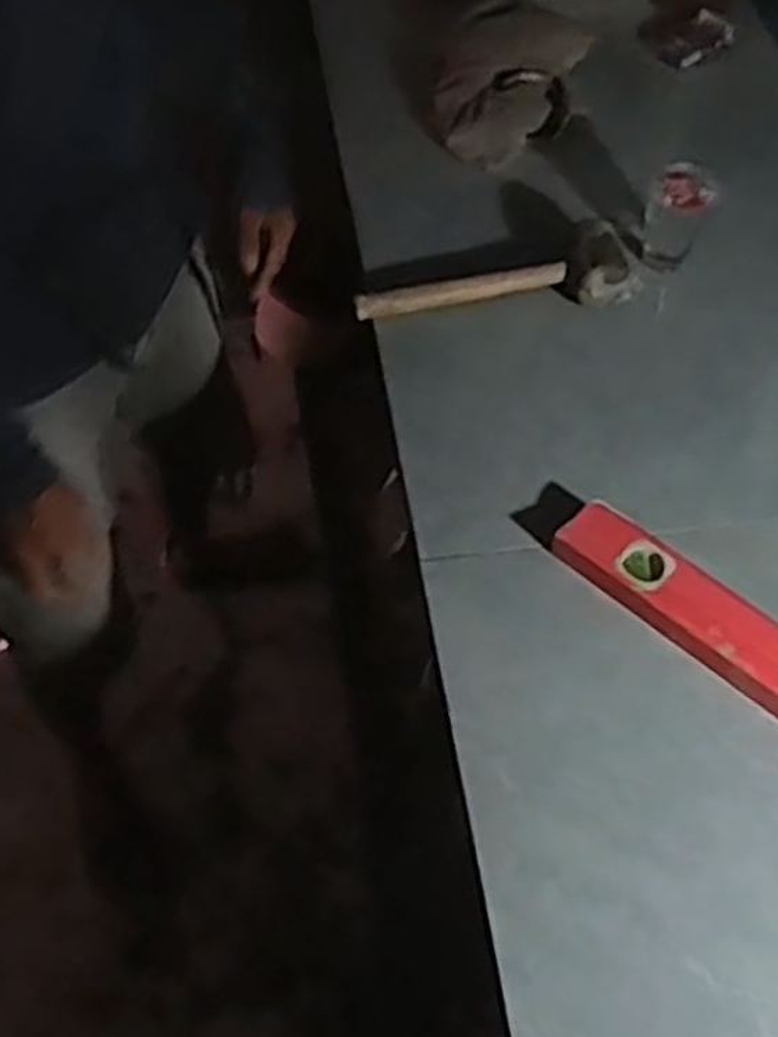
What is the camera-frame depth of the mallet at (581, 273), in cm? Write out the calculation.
Opposite edges: (354, 300), (638, 278)
True size across the view ~ 29.0 cm
Size in pixels = sqrt((638 - 354)**2 + (300 - 278)**2) = 285 px
Focal length ~ 1000 px
Distance from the camera = focal length * true size / size in pixels = 1000 * 29.0 / 285 = 101.8 cm
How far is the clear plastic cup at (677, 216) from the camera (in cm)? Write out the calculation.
Opposite edges: (699, 165), (645, 264)
True size across the view ~ 11.8 cm
Size in pixels = sqrt((699 - 645)**2 + (264 - 165)**2) = 113 px
Distance from the camera = focal length * true size / size in pixels = 1000 * 11.8 / 113 = 104.4 cm
